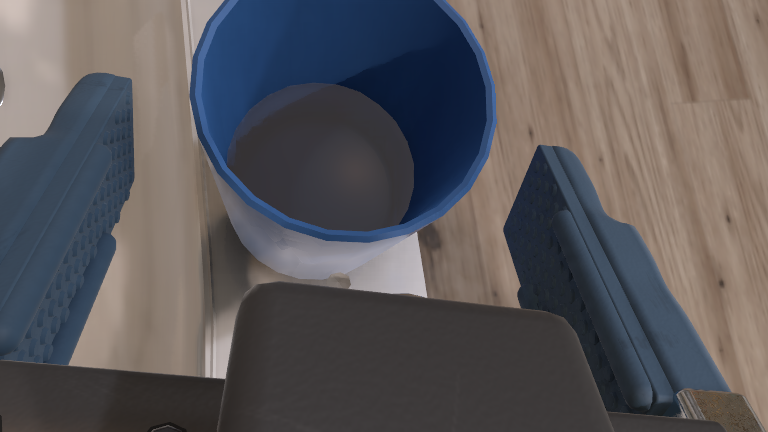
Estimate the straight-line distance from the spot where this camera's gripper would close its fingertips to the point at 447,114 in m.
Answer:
0.040

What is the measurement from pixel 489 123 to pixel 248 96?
80mm

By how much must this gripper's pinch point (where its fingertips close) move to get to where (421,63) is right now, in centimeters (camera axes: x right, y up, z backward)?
(2.2, 3.0, -2.4)

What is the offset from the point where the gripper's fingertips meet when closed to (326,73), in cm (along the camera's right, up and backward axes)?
(-0.7, 3.2, -4.9)

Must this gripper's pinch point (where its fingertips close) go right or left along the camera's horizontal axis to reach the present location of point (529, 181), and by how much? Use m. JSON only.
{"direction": "right", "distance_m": 0.047}

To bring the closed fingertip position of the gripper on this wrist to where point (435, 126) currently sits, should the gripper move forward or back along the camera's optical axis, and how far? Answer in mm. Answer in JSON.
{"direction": "forward", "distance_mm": 32}

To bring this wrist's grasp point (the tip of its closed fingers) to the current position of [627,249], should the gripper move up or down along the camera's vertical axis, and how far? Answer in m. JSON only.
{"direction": "down", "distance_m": 0.020}

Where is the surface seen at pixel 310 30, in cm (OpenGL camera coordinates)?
(-2.1, 5.3, -18.1)

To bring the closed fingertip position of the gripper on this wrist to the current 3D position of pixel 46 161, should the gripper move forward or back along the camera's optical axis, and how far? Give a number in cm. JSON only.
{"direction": "back", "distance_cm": 4.7}

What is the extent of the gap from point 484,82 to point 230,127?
8.1 cm

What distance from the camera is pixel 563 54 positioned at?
1290 millimetres

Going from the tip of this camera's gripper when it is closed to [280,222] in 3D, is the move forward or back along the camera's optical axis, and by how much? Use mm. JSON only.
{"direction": "back", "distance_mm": 19}

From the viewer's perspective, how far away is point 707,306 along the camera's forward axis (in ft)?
3.999

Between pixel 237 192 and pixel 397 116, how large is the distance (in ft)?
0.283

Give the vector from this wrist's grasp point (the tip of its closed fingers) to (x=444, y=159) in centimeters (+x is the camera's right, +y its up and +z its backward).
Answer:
(2.9, 0.3, -2.5)

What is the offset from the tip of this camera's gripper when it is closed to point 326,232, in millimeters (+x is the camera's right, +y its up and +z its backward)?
(-1, -17, 18)

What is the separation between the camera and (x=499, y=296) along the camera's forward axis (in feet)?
3.741

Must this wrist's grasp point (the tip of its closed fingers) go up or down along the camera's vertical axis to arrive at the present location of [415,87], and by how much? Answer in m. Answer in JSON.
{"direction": "up", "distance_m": 0.025}

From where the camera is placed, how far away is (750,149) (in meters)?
1.326

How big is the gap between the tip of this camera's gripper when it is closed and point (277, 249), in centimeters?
3.3
